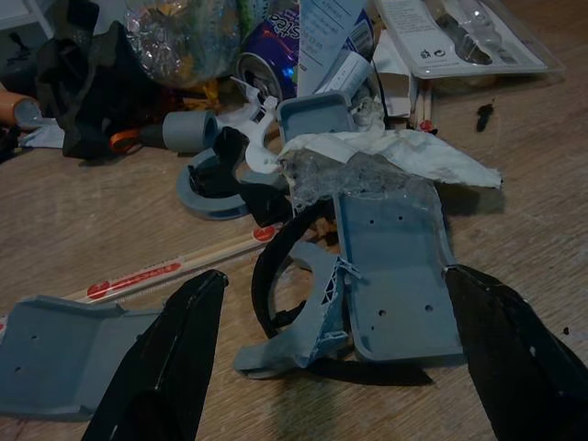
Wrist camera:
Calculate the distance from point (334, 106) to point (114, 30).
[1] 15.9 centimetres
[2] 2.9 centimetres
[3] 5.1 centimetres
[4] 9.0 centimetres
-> [1] 15.9 centimetres
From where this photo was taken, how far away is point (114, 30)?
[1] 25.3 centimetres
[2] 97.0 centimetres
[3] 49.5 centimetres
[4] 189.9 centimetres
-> [1] 25.3 centimetres
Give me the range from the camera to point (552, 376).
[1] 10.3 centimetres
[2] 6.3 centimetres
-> [2] 6.3 centimetres
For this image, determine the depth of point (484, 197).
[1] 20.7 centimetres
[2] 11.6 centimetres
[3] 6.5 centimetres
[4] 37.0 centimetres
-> [1] 20.7 centimetres
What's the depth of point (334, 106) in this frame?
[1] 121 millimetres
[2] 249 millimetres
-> [2] 249 millimetres
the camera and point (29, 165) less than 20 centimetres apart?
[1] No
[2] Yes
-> [1] No
